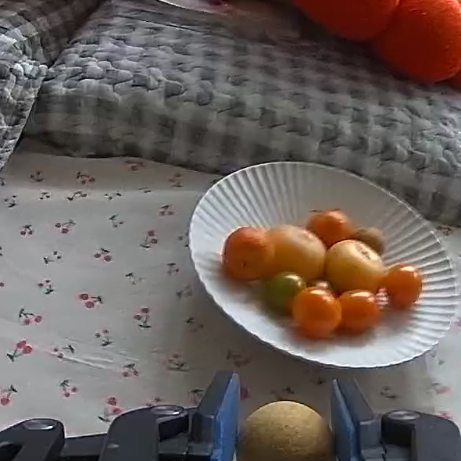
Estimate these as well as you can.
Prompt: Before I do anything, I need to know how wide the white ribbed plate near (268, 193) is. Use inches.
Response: 8

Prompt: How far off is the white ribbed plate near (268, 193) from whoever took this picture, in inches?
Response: 19

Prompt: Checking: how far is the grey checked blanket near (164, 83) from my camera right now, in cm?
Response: 51

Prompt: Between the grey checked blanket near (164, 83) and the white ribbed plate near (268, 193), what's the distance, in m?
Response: 0.14

